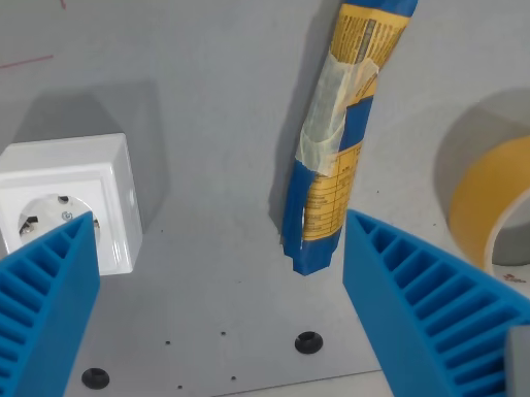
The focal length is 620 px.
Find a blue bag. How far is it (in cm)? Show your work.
Location: (339, 125)
Edges: (308, 111), (365, 129)
Size in pixels = sqrt((365 - 308)**2 + (129 - 111)**2) = 60 px
Real size ~ 3.2 cm
Depth = focal length * real size / size in pixels = 620 * 3.2 / 60 = 33.1 cm
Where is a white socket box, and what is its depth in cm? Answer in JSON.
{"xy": [71, 202], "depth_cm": 31.9}
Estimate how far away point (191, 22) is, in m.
0.315
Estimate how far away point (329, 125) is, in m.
0.301
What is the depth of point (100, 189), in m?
0.301
